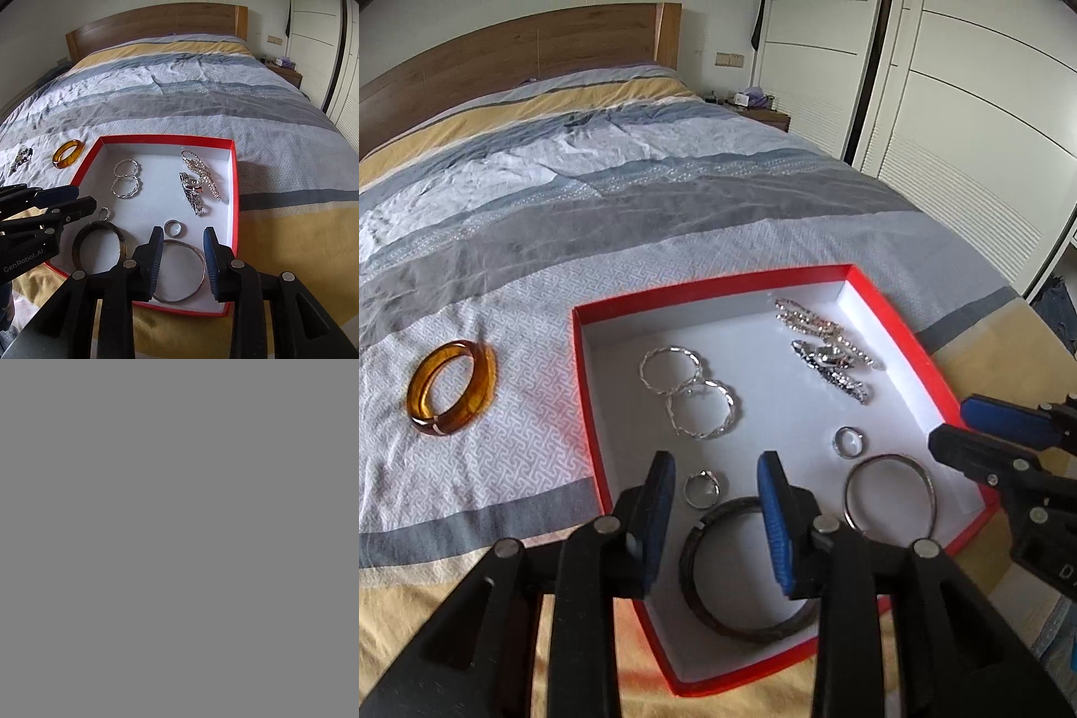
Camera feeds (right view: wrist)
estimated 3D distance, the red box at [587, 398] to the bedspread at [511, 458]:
6.5 centimetres.
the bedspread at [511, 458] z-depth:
16.1 centimetres.
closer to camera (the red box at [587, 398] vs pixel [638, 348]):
The red box at [587, 398].
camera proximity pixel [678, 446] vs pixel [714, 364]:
Pixel [678, 446].
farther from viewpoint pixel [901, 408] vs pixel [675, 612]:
Pixel [901, 408].
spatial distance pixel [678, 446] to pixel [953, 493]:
18.4 centimetres.
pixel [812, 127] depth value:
129.2 centimetres.
